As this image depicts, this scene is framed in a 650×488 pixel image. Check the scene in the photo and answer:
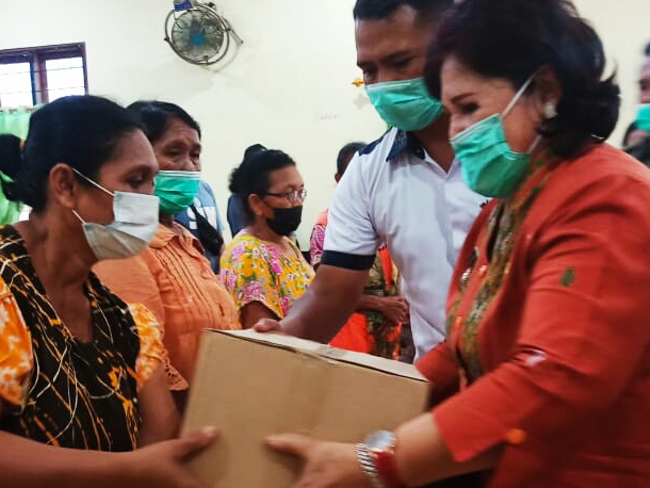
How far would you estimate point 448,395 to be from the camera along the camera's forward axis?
1433 millimetres

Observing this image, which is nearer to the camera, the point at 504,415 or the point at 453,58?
the point at 504,415

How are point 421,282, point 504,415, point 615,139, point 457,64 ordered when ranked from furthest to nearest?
point 615,139 → point 421,282 → point 457,64 → point 504,415

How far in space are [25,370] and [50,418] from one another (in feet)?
0.30

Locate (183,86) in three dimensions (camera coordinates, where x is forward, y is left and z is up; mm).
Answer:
(6947, 1142, 1256)

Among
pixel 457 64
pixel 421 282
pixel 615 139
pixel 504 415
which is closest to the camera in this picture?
pixel 504 415

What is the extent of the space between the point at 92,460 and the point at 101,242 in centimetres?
37

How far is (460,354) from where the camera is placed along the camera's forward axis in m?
1.26

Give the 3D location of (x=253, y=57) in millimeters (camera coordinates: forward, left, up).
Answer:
(6736, 563, 1441)

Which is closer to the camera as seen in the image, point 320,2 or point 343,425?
point 343,425

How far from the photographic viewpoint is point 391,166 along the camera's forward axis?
6.23 feet

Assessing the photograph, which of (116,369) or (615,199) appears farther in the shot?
(116,369)

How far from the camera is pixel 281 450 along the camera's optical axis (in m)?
1.12

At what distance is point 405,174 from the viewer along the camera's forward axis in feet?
6.16

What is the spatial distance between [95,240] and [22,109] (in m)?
6.49

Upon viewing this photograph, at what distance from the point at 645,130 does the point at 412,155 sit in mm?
793

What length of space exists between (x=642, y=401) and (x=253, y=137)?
589cm

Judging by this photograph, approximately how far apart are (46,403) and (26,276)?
185 millimetres

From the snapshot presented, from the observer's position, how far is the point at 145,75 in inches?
277

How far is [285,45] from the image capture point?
6.65 meters

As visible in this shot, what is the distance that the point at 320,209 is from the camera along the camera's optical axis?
666 centimetres

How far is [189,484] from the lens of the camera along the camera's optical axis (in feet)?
3.72

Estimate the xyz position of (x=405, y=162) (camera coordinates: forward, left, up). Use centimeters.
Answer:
(188, -18, 18)
